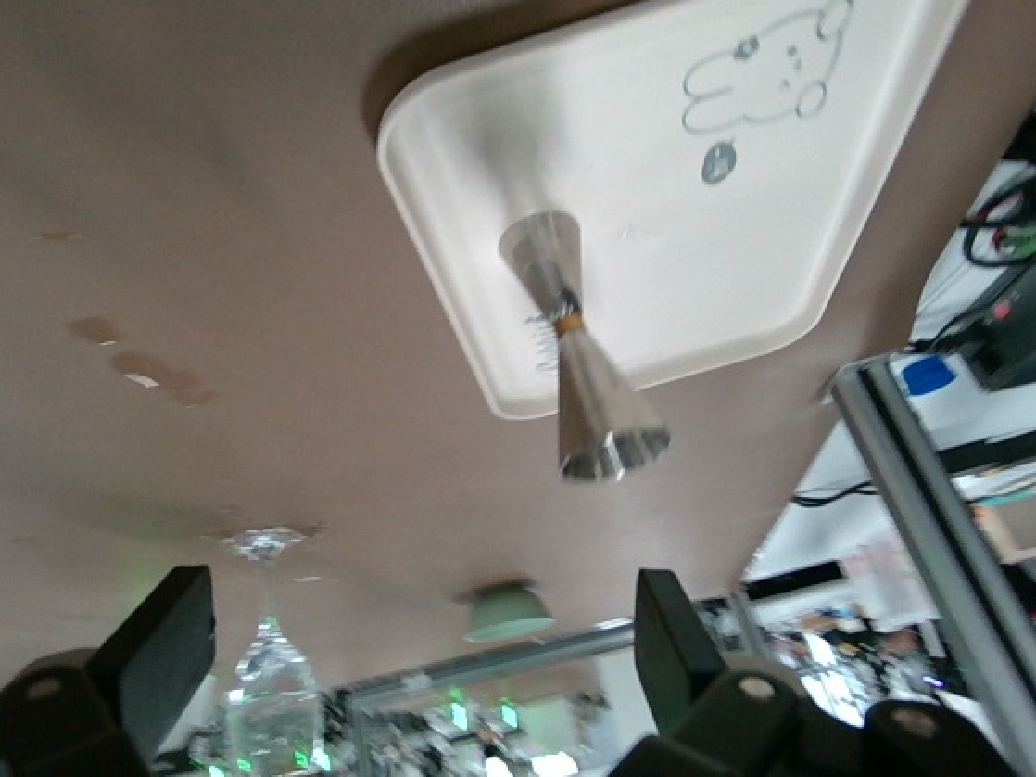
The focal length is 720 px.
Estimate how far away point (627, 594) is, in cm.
140.2
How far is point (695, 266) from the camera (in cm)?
39.6
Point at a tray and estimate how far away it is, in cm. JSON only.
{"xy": [742, 242], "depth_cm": 38.5}
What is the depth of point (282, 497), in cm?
58.0
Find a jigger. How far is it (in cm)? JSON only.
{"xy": [584, 377], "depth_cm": 29.4}
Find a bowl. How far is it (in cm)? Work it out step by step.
Location: (510, 612)
Opposite edges: (471, 620), (541, 603)
Apparent size = √((541 - 471)² + (620 - 603)²) = 72 px
Actual size ≈ 10.8 cm
Depth = focal length × actual size / apparent size = 720 × 10.8 / 72 = 108.0 cm
